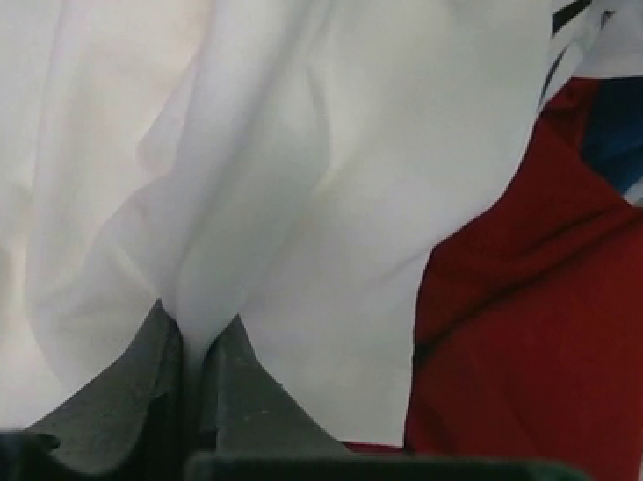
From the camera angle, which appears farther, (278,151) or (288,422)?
(278,151)

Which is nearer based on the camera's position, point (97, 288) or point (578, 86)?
point (97, 288)

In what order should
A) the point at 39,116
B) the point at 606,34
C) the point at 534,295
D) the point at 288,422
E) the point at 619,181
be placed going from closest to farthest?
1. the point at 288,422
2. the point at 39,116
3. the point at 534,295
4. the point at 606,34
5. the point at 619,181

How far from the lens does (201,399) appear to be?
3.76 inches

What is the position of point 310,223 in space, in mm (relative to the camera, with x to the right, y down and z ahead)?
(-3, -3, 140)

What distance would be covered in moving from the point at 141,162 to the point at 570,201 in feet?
0.374

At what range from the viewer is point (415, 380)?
183mm

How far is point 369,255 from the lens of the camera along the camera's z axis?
143 mm

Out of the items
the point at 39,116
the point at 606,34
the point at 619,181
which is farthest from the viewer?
the point at 619,181

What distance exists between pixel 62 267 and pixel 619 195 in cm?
14.5

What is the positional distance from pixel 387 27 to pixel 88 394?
0.094 m

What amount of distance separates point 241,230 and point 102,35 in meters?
0.056

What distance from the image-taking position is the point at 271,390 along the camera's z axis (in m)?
0.096

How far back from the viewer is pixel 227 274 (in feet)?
0.437

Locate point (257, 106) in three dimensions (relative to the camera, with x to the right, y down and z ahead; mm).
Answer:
(-12, -25, 129)

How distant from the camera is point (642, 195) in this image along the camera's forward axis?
0.262m

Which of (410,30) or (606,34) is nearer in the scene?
(410,30)

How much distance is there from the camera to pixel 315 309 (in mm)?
146

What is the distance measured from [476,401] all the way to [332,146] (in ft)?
0.274

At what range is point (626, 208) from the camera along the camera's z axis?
7.48 inches

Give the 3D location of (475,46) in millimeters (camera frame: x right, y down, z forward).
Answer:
(32, -41, 148)

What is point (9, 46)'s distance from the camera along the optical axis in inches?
6.04

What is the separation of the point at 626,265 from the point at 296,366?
0.306ft
